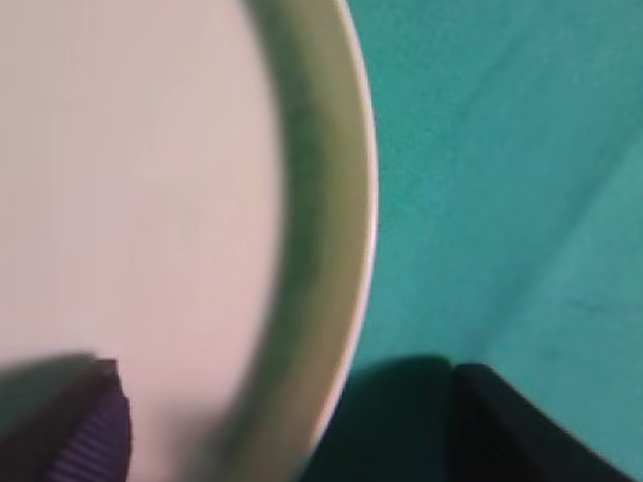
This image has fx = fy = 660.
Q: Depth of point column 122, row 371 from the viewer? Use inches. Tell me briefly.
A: The depth of point column 122, row 371 is 4.1 inches.
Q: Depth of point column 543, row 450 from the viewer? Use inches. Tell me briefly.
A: The depth of point column 543, row 450 is 3.3 inches.
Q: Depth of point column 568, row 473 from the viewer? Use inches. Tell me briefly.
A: The depth of point column 568, row 473 is 3.1 inches.
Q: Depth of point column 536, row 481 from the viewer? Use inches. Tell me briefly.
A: The depth of point column 536, row 481 is 3.1 inches.
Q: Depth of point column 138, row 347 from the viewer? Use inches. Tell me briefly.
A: The depth of point column 138, row 347 is 4.1 inches.
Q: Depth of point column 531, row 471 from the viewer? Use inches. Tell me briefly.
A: The depth of point column 531, row 471 is 3.1 inches.
